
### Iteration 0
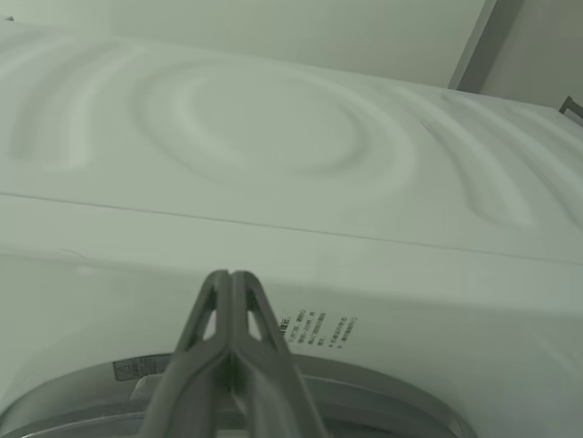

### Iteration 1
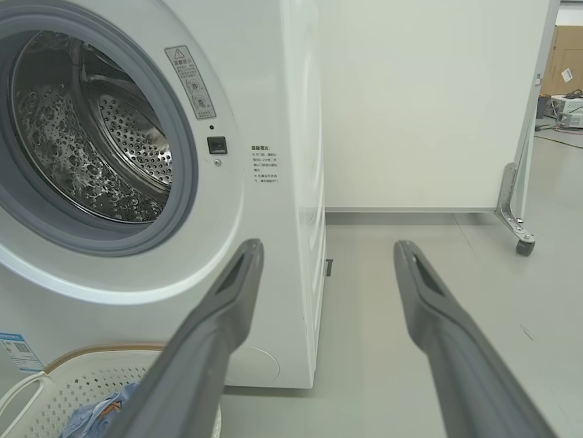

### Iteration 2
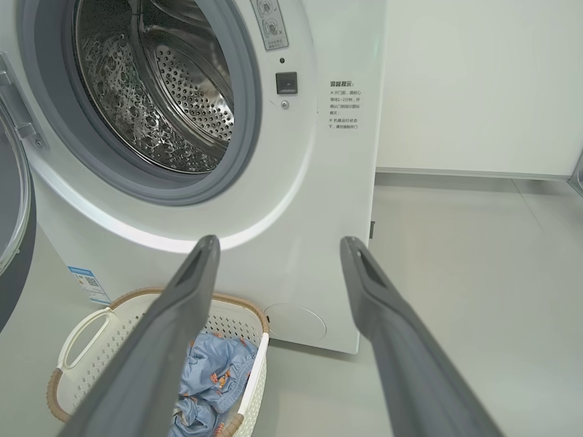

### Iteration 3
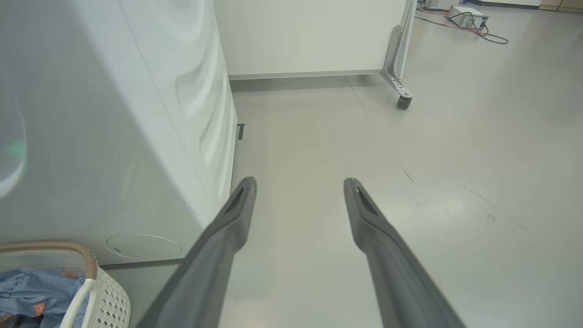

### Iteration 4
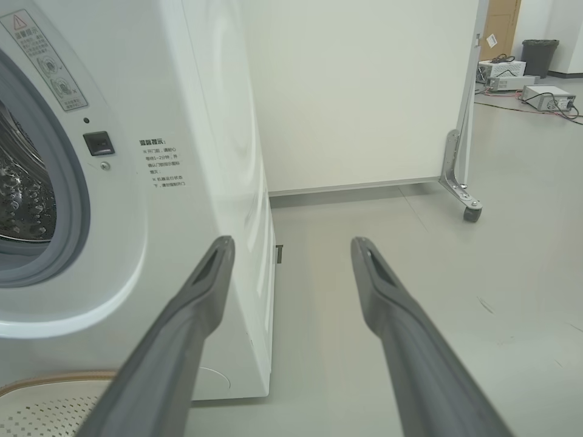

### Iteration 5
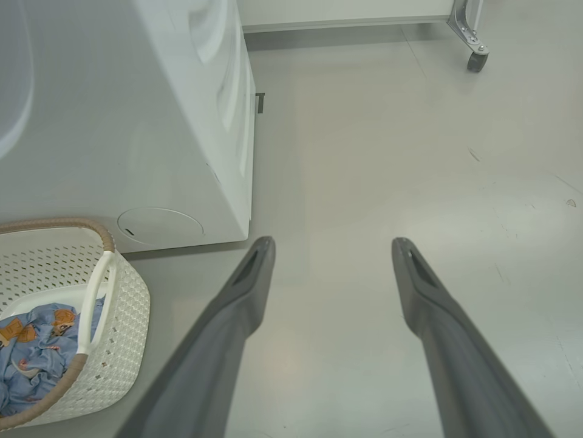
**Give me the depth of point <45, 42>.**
approximately 223mm

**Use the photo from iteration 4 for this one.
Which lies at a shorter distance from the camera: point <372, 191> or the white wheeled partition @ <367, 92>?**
the white wheeled partition @ <367, 92>

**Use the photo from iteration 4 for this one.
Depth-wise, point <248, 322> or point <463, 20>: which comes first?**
point <248, 322>

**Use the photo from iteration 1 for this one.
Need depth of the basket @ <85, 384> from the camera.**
approximately 570mm

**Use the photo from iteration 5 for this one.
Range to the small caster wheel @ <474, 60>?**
approximately 720mm

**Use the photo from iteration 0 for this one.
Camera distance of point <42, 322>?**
approximately 254mm

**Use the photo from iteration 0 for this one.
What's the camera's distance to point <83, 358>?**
approximately 273mm

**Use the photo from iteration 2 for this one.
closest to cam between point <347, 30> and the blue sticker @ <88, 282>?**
point <347, 30>

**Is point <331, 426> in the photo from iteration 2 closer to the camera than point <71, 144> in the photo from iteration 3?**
no

